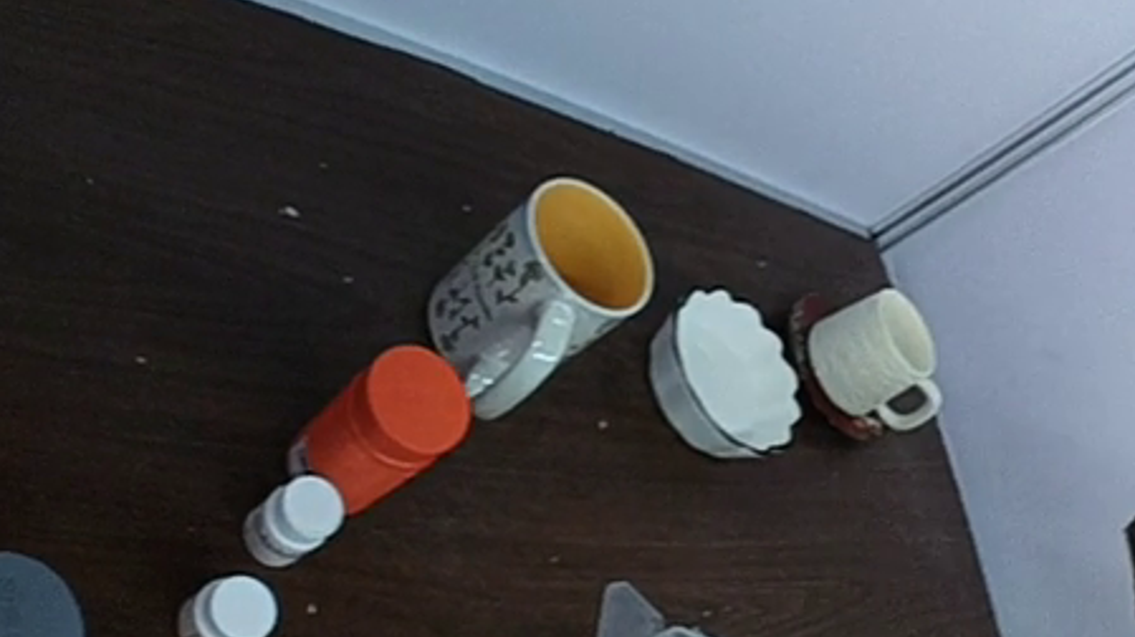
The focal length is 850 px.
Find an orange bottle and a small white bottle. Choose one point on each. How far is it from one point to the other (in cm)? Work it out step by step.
Orange bottle: at (403, 413), depth ≈ 35.6 cm
Small white bottle: at (302, 514), depth ≈ 35.1 cm
Offset in the image plane ≈ 6.7 cm
Depth offset = 35.6 - 35.1 = 0.5 cm
Distance = √(offset in the image plane² + depth offset²) = √(6.7² + 0.5²) = 6.7 cm
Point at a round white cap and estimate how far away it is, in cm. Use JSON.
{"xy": [238, 602], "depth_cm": 30.9}
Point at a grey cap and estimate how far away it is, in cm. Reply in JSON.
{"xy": [8, 628], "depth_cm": 20.7}
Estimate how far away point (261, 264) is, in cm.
46.3
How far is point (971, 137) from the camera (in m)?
0.947
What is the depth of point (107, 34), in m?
0.456
